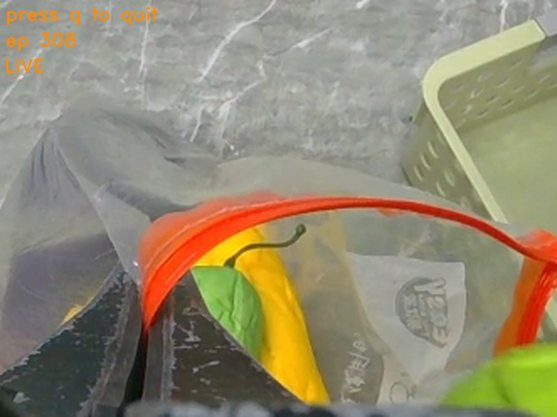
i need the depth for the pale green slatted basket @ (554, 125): approx. 41 cm
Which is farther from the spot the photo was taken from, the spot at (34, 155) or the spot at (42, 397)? the spot at (34, 155)
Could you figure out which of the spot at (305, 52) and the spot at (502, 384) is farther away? the spot at (305, 52)
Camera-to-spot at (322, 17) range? approx. 42 cm
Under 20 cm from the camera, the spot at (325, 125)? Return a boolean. false
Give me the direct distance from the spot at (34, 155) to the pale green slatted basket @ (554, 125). approx. 28 cm
